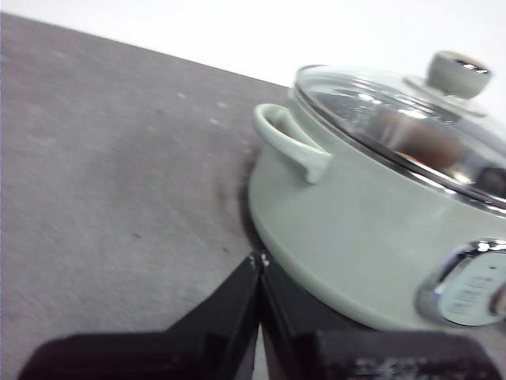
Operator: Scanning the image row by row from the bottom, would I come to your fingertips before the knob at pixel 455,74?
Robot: yes
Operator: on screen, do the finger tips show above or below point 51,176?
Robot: below
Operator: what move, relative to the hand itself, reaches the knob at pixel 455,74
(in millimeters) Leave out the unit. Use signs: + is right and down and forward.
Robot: +143, -59, +160
